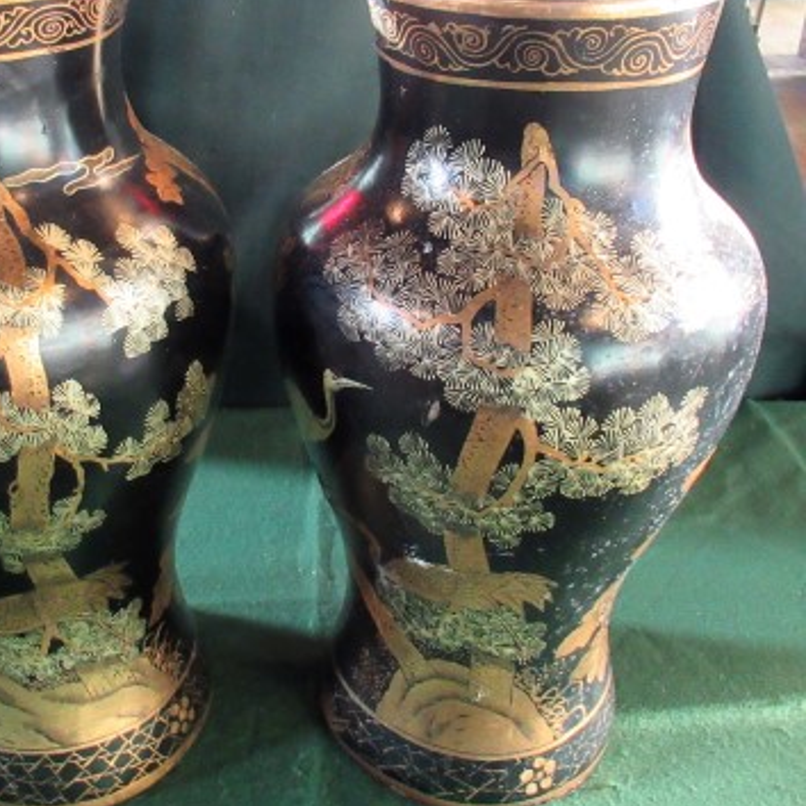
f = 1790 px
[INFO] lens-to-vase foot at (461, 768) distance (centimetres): 94.4
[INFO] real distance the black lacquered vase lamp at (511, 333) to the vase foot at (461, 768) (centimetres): 28.5
